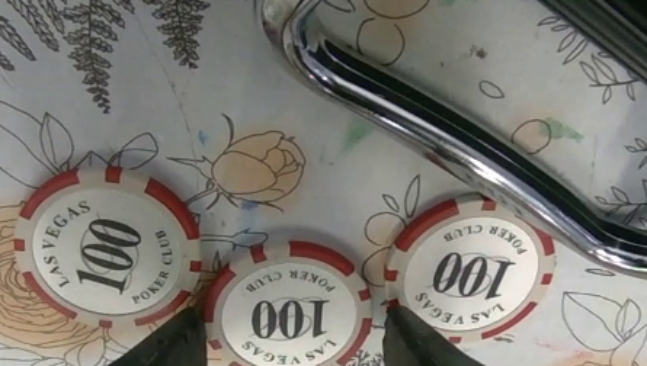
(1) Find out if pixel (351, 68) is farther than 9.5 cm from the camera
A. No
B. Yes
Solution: B
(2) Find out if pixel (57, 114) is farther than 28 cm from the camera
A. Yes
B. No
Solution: B
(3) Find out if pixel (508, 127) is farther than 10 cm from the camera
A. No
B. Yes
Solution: B
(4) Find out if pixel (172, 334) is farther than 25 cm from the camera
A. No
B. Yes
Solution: A
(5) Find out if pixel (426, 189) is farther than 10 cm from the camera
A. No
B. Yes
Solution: B
